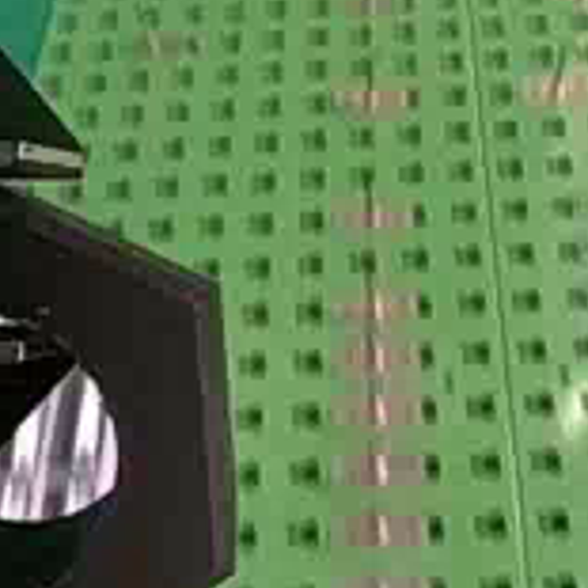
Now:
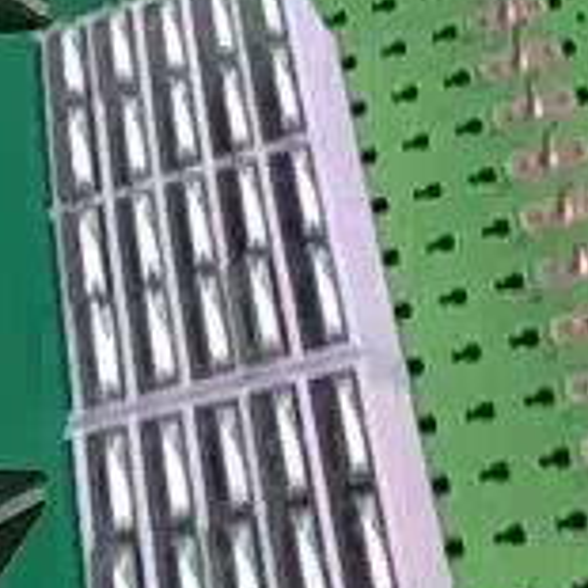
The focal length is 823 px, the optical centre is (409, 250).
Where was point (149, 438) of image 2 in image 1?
out of view
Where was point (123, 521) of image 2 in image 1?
out of view
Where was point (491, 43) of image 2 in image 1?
[352, 385]
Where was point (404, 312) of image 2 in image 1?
out of view
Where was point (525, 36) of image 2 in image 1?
[389, 386]
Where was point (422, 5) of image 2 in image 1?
[294, 326]
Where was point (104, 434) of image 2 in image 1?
out of view
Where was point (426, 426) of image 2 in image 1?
out of view
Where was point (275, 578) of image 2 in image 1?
out of view
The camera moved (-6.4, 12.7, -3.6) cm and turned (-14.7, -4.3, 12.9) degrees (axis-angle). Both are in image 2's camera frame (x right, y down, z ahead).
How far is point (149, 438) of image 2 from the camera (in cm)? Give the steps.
Same point in image 1: out of view, so can't triangulate
Estimated depth ≈ 56.2 cm
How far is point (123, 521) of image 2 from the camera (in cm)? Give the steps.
Same point in image 1: out of view, so can't triangulate
Estimated depth ≈ 54.8 cm
